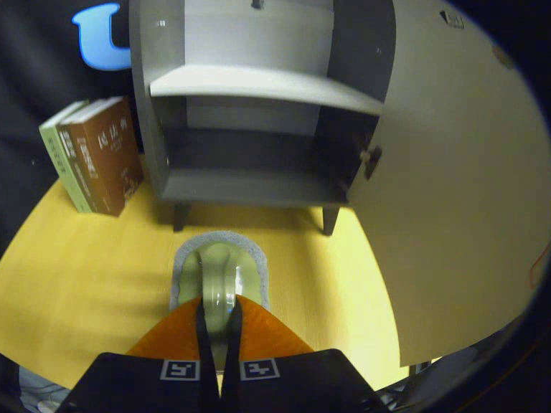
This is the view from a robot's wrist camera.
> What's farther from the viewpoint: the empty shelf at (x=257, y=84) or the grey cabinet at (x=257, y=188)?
grey cabinet
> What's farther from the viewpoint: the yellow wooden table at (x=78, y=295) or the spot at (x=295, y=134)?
spot at (x=295, y=134)
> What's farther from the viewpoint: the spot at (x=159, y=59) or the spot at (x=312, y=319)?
spot at (x=312, y=319)
